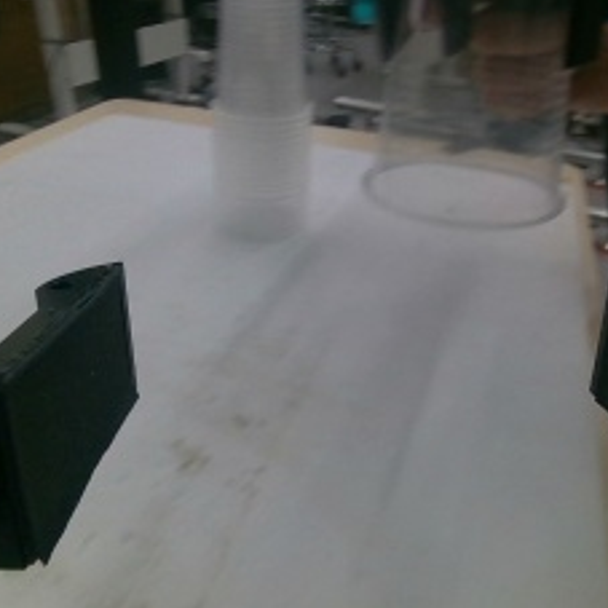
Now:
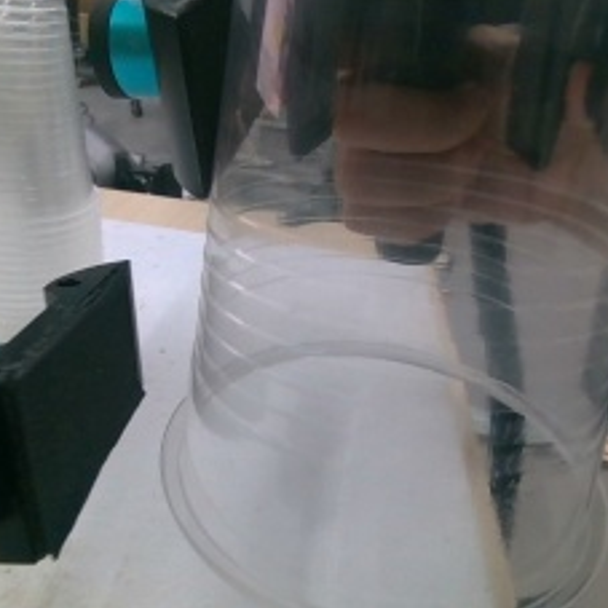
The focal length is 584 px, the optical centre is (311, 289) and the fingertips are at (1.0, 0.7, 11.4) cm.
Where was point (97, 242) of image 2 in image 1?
[307, 148]
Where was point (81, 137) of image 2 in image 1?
[301, 62]
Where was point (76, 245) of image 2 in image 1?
[293, 142]
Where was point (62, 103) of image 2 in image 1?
[293, 35]
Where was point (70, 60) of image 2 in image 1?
[301, 5]
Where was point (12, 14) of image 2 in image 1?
out of view
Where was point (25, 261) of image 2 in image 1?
[260, 151]
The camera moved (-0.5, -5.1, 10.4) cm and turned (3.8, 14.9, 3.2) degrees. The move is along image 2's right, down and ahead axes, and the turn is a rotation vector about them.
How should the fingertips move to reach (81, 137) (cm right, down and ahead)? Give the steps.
Match in image 1: (301, 62)
Lens distortion: small
Without the rotation = (301, 62) rotated by (-3.8, -14.9, -3.2) degrees = (135, 103)
Parallax in x = 135 - 81 = 54 px
Pixels from centre = 135 - 311 = -176 px
Depth = (focal length * move right - pixels from centre * move ahead) / parallax = (584 * (-0.5) - (-176) * 10.4) / 54 = (-292 - (-1830.4)) / 54 = 1538.4 / 54 = 28.5 cm
Right of the camera = (x - centre x) * depth / focal length = (81 - 311) * 28.5 / 584 = -11.2 cm
Down from the camera = (y - centre y) * depth / focal length = (137 - 289) * 28.5 / 584 = -7.4 cm
Offset = (right, down, depth) - fingertips = (-11.2, -7.4, 28.5) - (1.0, 0.7, 11.4) = (-12.2, -8.1, 17.1) cm
Between the fingers? no
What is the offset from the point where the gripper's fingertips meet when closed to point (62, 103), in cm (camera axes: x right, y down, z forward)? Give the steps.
Match in image 1: (293, 35)
Lens distortion: small
Without the rotation = (293, 35) rotated by (-3.8, -14.9, -3.2) degrees = (125, 75)
Parallax in x = 125 - 62 = 63 px
Pixels from centre = 125 - 311 = -186 px
Depth = (focal length * move right - pixels from centre * move ahead) / parallax = (584 * (-0.5) - (-186) * 10.4) / 63 = (-292 - (-1934.4)) / 63 = 1642.4 / 63 = 26.1 cm
Right of the camera = (x - centre x) * depth / focal length = (62 - 311) * 26.1 / 584 = -11.1 cm
Down from the camera = (y - centre y) * depth / focal length = (103 - 289) * 26.1 / 584 = -8.3 cm
Offset = (right, down, depth) - fingertips = (-11.1, -8.3, 26.1) - (1.0, 0.7, 11.4) = (-12.1, -9.0, 14.7) cm
Between the fingers? no
